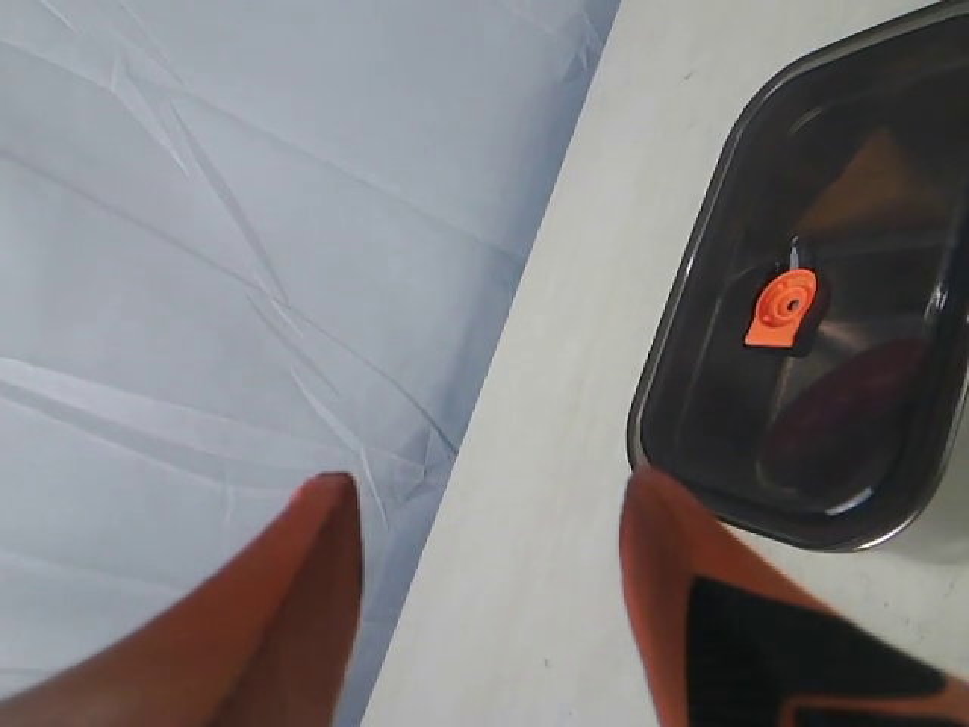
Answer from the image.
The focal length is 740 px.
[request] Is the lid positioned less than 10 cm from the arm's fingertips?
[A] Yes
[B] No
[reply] B
